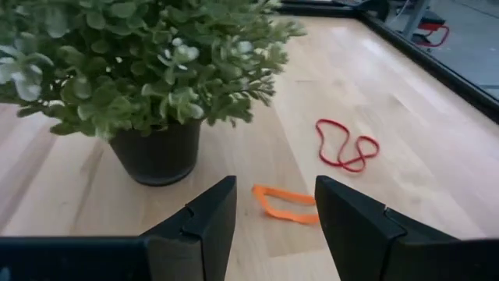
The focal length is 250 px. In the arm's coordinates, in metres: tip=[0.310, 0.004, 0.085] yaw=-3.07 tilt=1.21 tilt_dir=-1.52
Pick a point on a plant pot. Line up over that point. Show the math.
Plant pot: at (158, 156)
Where the gripper would land: (257, 273)
Error right in the image ~ -0.077 m
Error up in the image ~ 0.064 m
Image right, in the arm's axes = (cos(yaw), sin(yaw)) = (cos(-3.07), sin(-3.07)) = (-0.997, -0.072)
Image up, in the arm's axes = (-sin(yaw), cos(yaw)) = (0.072, -0.997)
Move = error right * image right + error up * image up = -0.077 * (-0.997, -0.072) + 0.064 * (0.072, -0.997) = (0.081, -0.058) m
New position = tip + move = (0.310, 0.004) + (0.081, -0.058) = (0.391, -0.054) m
Distance to move = sqrt(0.081**2 + (-0.058)**2) = 0.100 m
Lined up already (within 0.02 m)? 0.100 >= 0.02, so no
